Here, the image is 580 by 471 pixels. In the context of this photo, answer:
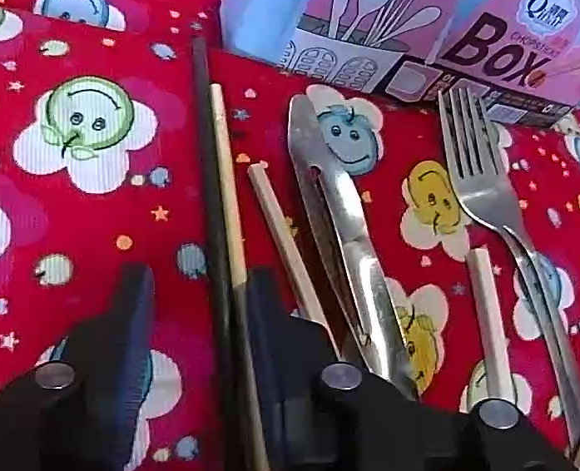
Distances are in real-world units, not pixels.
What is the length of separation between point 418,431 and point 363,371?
1.6cm

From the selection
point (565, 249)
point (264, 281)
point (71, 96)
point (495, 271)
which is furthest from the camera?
point (565, 249)

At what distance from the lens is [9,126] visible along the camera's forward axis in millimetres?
127

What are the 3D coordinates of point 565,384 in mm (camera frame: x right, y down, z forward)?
(106, 60, 170)

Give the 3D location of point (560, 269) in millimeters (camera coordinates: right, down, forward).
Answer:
(115, 18, 197)

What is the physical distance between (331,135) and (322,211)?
3.4 centimetres

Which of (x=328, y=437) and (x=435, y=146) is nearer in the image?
(x=328, y=437)

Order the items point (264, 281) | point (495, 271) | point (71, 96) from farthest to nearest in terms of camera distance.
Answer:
point (495, 271), point (71, 96), point (264, 281)

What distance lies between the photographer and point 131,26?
180mm

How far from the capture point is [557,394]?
16.8 cm

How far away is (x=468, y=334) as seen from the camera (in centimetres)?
16.3

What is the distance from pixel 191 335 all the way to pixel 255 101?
0.08 m

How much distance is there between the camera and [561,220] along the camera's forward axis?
210 mm

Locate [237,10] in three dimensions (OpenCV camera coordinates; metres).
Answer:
(-0.018, -0.085, 0.180)

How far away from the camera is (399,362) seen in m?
0.15

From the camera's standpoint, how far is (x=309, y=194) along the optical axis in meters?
0.15

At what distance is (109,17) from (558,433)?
233 millimetres

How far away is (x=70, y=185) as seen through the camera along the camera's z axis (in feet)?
0.42

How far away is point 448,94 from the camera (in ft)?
0.65

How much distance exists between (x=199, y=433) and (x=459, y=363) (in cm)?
8.5

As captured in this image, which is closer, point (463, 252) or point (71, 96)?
point (71, 96)

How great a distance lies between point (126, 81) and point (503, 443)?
0.14m

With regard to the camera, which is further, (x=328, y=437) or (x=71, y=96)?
(x=71, y=96)
